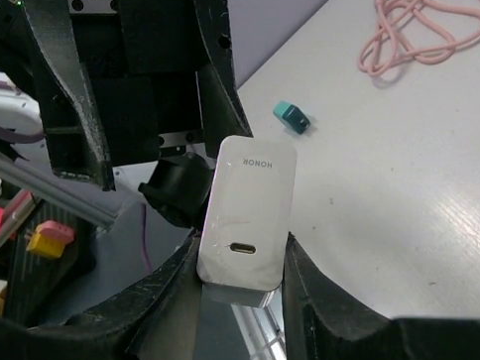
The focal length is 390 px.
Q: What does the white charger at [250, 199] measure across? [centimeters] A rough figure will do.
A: 3
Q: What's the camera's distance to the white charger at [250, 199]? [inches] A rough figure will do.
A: 5
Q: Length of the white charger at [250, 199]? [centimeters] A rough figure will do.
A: 6
